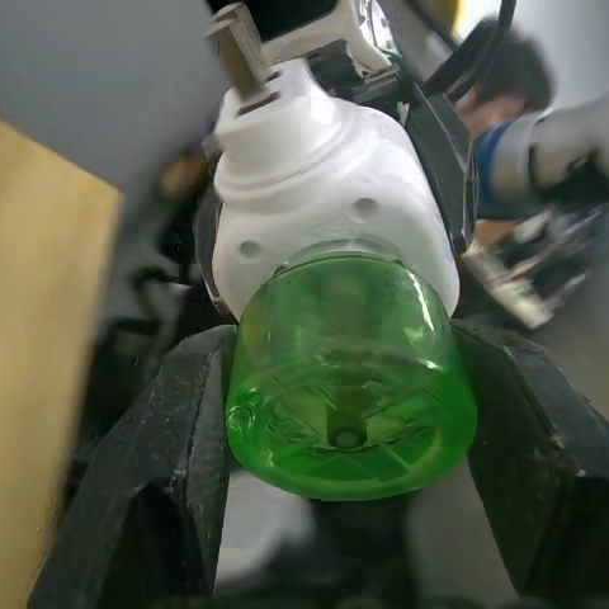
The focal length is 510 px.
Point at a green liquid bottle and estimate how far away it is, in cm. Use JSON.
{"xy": [353, 406], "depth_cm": 8.0}
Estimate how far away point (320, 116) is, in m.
0.102
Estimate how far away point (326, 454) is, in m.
0.089
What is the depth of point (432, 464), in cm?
8.6
